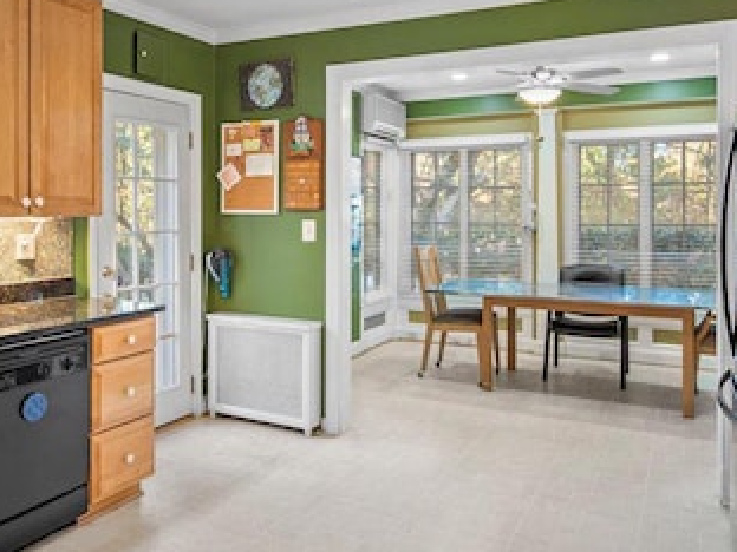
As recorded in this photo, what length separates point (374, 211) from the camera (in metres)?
6.68

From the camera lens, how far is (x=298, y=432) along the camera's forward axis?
4.14 metres

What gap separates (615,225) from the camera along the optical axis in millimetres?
6182

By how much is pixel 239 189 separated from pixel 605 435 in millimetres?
2623

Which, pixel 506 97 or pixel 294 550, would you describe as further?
pixel 506 97

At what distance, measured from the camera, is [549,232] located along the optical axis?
6.30 m

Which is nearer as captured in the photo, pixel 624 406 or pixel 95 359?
pixel 95 359

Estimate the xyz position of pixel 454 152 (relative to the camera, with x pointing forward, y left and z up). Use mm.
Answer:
(6690, -819, 1218)

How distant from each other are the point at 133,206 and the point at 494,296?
263cm

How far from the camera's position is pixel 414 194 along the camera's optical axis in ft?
22.7

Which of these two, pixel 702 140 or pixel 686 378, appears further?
pixel 702 140

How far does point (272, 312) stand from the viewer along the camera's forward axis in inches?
169

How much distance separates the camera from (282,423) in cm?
417

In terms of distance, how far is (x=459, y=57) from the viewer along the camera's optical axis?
369cm

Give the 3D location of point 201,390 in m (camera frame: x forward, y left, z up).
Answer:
(4.37, 1.05, -0.70)

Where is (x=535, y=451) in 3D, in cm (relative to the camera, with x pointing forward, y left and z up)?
(393, -89, -93)

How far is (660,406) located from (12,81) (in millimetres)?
4300

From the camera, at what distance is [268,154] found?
422 centimetres

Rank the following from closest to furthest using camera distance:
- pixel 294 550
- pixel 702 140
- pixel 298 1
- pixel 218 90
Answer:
pixel 294 550 < pixel 298 1 < pixel 218 90 < pixel 702 140

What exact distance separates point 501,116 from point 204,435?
3.98 metres

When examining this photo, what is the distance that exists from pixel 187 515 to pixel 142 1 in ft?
8.66

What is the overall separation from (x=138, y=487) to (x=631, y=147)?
190 inches

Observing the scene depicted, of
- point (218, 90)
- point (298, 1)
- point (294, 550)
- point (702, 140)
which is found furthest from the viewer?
point (702, 140)
